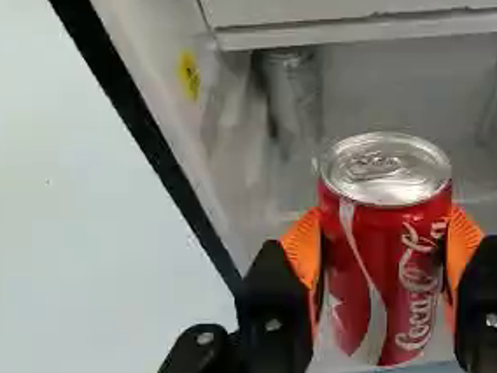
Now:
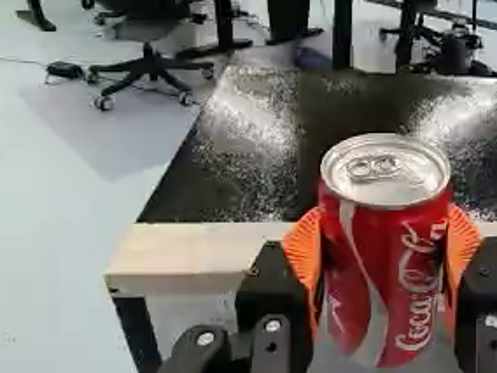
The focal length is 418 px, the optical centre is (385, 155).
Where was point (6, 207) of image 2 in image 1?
[12, 67]
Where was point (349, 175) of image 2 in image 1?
moved
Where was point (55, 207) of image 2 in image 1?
[61, 63]
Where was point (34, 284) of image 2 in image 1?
[56, 133]
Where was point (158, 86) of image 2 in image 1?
out of view
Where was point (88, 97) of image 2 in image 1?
out of view
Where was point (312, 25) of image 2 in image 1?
out of view
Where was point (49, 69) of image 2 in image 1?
out of view
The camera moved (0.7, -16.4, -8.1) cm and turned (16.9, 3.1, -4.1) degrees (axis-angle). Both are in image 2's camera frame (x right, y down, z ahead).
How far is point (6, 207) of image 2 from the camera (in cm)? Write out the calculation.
Same point in image 1: (12, 67)
Lens distortion: too large to triangulate
Depth by eye ≈ 142.8 cm
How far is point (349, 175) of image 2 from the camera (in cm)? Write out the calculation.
Same point in image 1: it moved, so can't triangulate
Depth by eye ≈ 17.7 cm
